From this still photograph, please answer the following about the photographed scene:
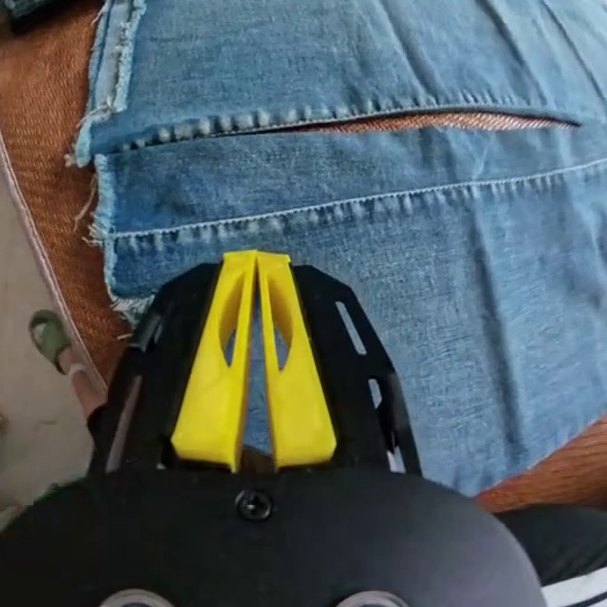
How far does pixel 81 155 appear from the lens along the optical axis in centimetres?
20.2

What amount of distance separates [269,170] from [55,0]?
35.7cm

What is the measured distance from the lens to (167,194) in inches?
8.86

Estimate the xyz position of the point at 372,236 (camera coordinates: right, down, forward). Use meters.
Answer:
(0.052, -0.049, 0.240)

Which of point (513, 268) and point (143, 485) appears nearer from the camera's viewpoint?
point (143, 485)

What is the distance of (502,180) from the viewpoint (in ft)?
0.846

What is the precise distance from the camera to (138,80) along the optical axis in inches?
8.64

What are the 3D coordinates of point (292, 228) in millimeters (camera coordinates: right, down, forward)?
(-8, -54, 233)

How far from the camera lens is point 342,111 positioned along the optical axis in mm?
240

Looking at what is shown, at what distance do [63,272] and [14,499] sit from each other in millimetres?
1358

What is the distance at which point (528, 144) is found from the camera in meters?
0.266

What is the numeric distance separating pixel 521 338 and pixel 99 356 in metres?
0.361

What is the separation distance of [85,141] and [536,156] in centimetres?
42.5

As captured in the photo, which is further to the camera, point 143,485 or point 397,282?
point 397,282

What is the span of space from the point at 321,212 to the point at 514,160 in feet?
0.680

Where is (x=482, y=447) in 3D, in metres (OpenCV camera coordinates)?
(0.152, 0.124, 0.245)

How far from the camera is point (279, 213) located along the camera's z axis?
233mm

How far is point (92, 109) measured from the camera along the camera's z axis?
215 millimetres

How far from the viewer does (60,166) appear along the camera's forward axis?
225 millimetres

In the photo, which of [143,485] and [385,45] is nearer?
[143,485]

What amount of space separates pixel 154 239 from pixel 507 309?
0.959 ft
